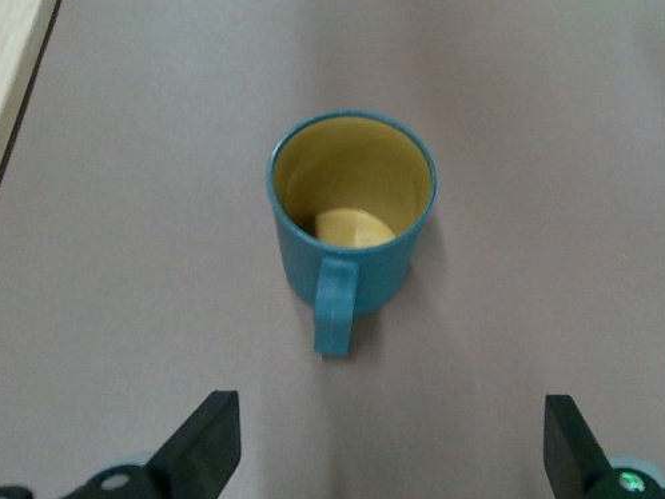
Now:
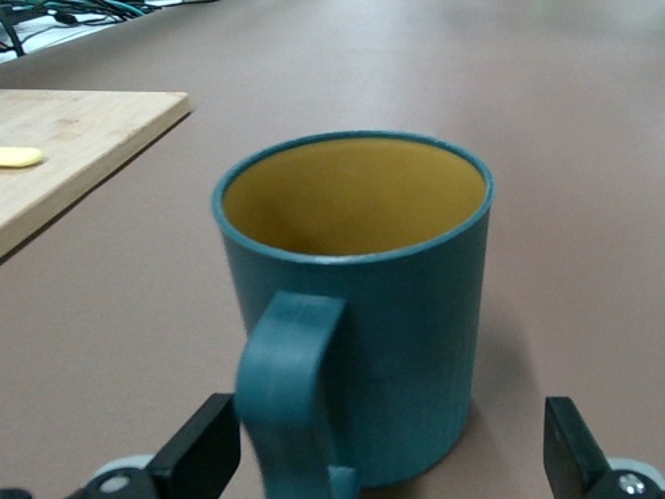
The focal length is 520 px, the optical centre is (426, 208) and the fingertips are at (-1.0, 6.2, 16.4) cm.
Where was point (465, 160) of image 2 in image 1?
[415, 143]
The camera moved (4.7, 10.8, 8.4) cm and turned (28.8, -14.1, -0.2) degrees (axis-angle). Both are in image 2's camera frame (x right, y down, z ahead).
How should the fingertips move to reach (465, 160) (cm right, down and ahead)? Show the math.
Match in image 1: (415, 143)
Lens distortion: small
Without the rotation = (415, 143) rotated by (-28.8, 14.1, 0.2) degrees = (551, 418)
Disparity in y = 418 - 160 = 258 px
Pixels from centre = 418 - 208 = 210 px
Depth = (focal length * move down - pixels from centre * move ahead) / disparity = (520 * 10.8 - 210 * 8.4) / 258 = (5616 - 1764) / 258 = 3852 / 258 = 14.9 cm
Right of the camera = (x - centre x) * depth / focal length = (465 - 426) * 14.9 / 520 = 1.1 cm
Down from the camera = (y - centre y) * depth / focal length = (160 - 208) * 14.9 / 520 = -1.4 cm
From the fingertips = (right, down, depth) - fingertips = (1.1, -1.4, 14.9) - (-1.0, 6.2, 16.4) = (2.1, -7.6, -1.5) cm
Between the fingers? no
